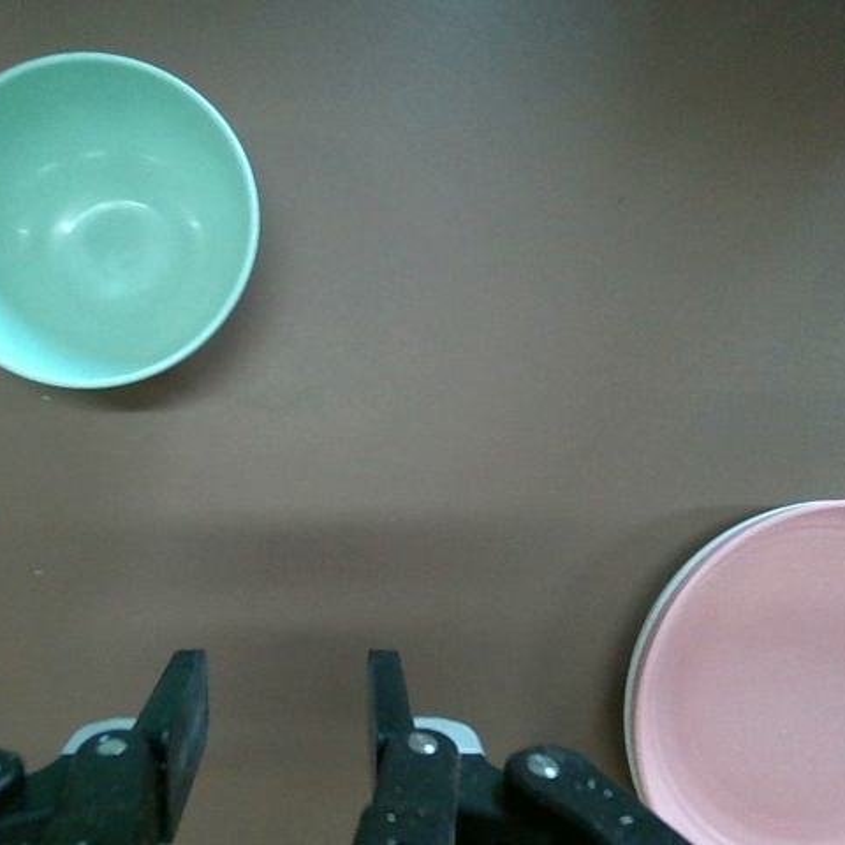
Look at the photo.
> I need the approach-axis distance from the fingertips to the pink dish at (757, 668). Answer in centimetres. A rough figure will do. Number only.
16
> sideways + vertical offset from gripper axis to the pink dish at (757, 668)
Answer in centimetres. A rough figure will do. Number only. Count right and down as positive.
22, 7
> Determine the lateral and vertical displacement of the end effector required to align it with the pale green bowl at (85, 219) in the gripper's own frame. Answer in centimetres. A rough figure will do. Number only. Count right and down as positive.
-10, -14
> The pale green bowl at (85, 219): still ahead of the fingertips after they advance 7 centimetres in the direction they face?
yep
